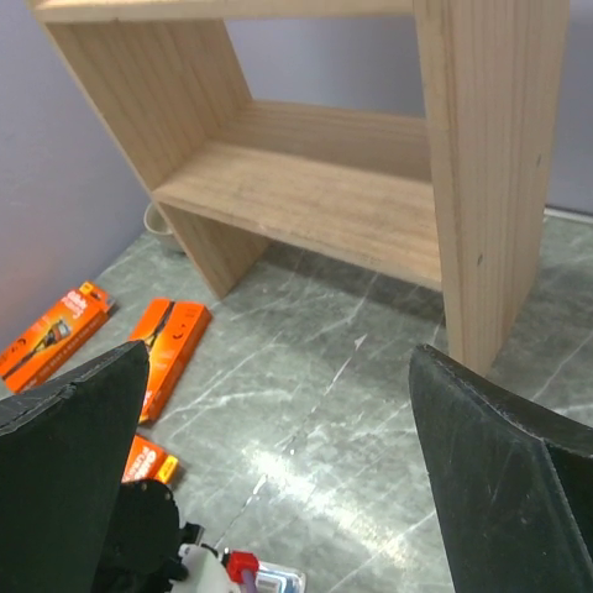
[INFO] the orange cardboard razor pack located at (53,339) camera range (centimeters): 76
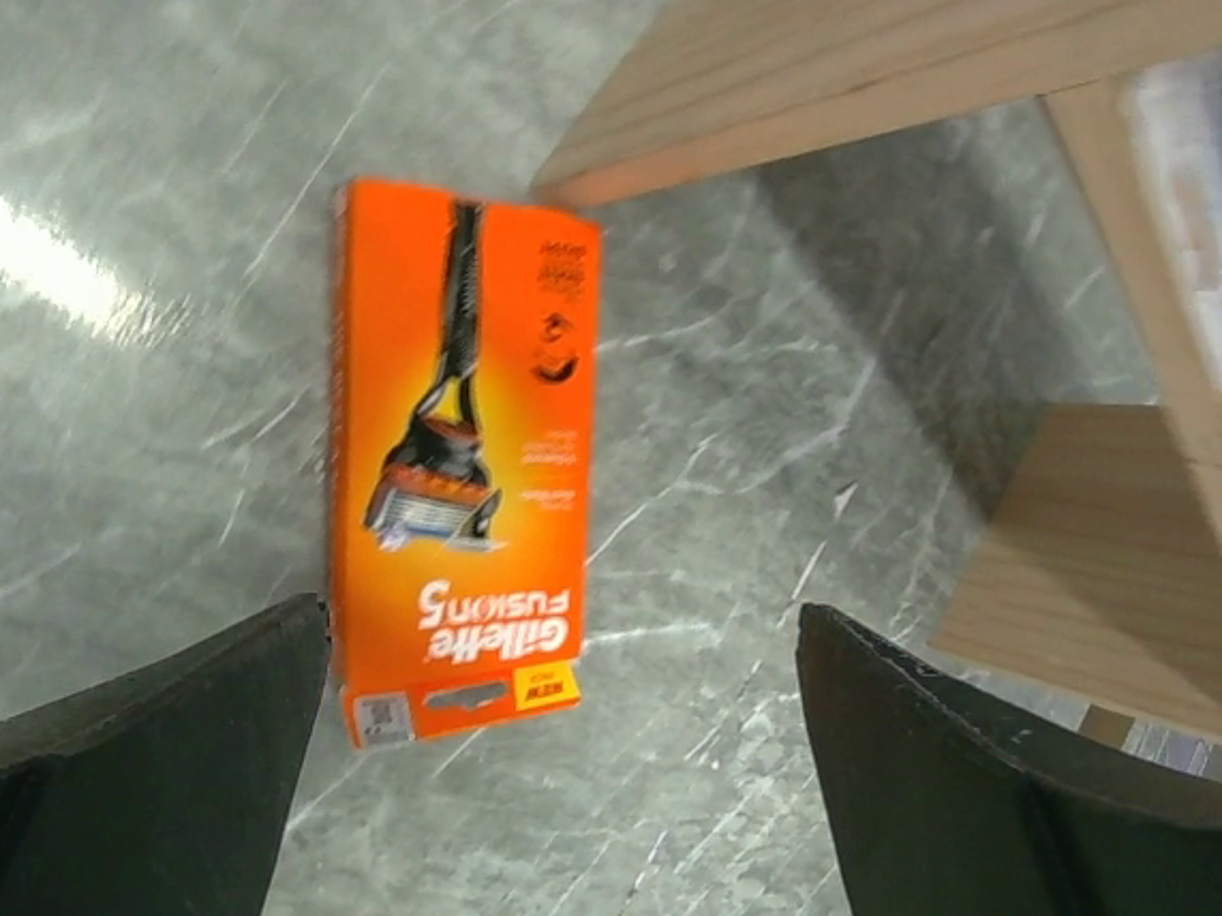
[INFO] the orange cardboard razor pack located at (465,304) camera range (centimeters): 30
